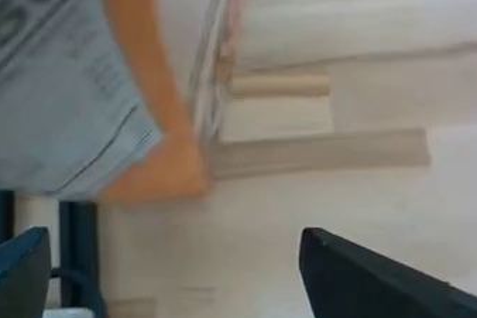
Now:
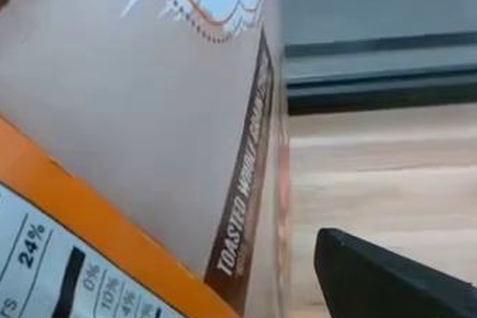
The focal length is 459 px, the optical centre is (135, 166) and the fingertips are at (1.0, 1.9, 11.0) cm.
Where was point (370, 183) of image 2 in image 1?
out of view
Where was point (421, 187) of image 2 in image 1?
out of view
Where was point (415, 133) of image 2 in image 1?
out of view
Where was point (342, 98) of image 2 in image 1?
out of view
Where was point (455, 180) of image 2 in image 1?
out of view
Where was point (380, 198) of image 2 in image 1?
out of view
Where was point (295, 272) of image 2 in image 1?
[242, 45]
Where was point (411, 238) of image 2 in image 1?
[344, 6]
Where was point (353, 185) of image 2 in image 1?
out of view
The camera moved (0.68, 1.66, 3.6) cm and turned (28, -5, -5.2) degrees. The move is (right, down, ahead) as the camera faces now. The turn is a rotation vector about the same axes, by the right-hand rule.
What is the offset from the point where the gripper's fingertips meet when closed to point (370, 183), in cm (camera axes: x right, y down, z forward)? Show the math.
In image 1: out of view, so can't triangulate
Depth by eye ~ 28.2 cm
Right of the camera ~ 14.6 cm
Down from the camera ~ 1.0 cm
Offset = (right, down, depth) - fingertips = (14.6, 1.0, 28.2) - (1.0, 1.9, 11.0) = (13.6, -0.9, 17.2) cm
Is that point where the fingertips would close? no
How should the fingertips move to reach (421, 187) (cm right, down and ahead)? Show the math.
In image 1: out of view, so can't triangulate
Depth by eye ~ 27.5 cm
Right of the camera ~ 17.3 cm
Down from the camera ~ 1.2 cm
Offset = (right, down, depth) - fingertips = (17.3, 1.2, 27.5) - (1.0, 1.9, 11.0) = (16.3, -0.7, 16.5) cm
Is that point where the fingertips would close? no
